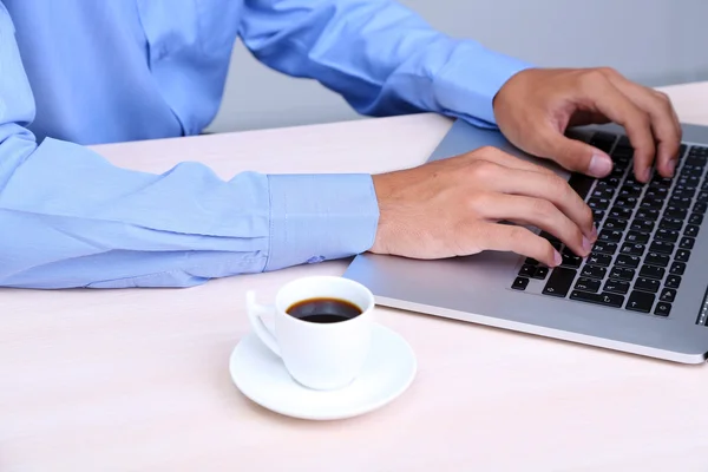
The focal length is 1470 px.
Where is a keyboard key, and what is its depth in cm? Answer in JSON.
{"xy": [598, 299], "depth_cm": 111.4}
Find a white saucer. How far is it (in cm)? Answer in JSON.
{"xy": [323, 405], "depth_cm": 99.9}
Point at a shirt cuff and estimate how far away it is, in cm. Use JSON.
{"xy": [320, 217], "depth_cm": 118.6}
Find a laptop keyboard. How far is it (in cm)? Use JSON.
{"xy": [631, 234], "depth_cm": 121.9}
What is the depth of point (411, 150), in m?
1.417
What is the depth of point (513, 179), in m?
1.212
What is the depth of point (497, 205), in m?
1.198
